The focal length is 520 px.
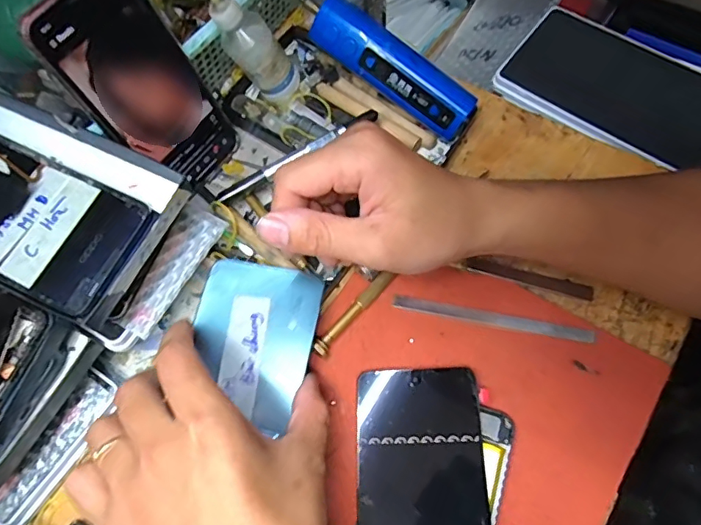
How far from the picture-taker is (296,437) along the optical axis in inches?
10.47

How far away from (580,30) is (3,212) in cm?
46.6

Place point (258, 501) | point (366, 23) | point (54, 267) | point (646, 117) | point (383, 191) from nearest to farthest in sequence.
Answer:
point (258, 501), point (383, 191), point (54, 267), point (366, 23), point (646, 117)

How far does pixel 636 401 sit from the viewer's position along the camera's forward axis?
313 millimetres

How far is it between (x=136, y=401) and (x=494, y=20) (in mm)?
483

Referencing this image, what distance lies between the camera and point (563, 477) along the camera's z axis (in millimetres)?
296

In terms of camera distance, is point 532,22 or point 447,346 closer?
point 447,346

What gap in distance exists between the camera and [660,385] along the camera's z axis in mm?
318

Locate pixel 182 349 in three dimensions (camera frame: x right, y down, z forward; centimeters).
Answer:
(-8.4, 4.4, 26.0)

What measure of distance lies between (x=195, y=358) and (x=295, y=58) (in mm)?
297

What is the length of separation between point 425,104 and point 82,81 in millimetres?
224

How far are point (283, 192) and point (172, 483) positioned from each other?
0.15 metres

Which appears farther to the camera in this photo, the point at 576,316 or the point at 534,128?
the point at 534,128

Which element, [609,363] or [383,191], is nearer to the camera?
[383,191]

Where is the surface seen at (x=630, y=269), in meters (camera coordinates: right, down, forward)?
(0.167, 0.004, 0.311)

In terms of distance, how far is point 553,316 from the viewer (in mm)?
341

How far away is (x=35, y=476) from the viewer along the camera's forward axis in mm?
306

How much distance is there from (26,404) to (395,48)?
1.087ft

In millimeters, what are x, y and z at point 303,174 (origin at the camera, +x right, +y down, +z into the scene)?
(-24, -45, 268)

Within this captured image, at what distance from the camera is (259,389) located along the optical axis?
0.31 m

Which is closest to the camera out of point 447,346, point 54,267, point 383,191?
point 383,191

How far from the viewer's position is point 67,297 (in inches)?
11.50

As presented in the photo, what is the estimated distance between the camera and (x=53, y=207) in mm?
314
